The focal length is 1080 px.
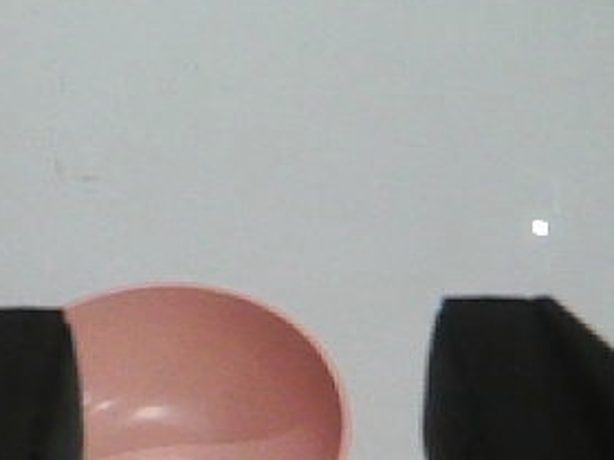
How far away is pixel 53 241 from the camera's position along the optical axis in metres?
0.551

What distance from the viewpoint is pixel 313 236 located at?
22.32 inches

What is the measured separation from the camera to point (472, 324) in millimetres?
112

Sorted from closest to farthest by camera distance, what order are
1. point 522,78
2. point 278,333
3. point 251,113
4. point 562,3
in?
1. point 278,333
2. point 251,113
3. point 522,78
4. point 562,3

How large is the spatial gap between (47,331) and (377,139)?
21.38 inches

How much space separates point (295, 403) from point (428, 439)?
12.63 inches

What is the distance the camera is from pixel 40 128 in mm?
631

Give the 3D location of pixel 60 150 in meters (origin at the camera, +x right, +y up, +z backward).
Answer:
(-0.141, 0.045, -0.614)

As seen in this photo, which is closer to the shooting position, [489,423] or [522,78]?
[489,423]

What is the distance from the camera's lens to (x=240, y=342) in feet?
1.431

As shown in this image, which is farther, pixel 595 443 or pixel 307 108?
pixel 307 108

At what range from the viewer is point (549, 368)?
101 mm

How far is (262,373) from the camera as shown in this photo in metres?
0.435

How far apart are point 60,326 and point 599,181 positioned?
1.792 feet

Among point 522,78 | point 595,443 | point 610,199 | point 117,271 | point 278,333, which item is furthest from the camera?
point 522,78

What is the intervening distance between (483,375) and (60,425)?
4.0 centimetres

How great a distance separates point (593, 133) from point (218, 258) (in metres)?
0.252

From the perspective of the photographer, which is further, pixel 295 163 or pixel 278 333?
pixel 295 163

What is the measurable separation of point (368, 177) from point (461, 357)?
0.505 metres

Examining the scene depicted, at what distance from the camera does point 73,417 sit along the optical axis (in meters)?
0.108

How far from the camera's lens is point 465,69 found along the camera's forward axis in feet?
2.346

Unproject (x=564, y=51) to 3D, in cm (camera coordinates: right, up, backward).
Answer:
(17.4, 12.1, -74.0)

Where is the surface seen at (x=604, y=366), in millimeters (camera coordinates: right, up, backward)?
(26, -12, -101)
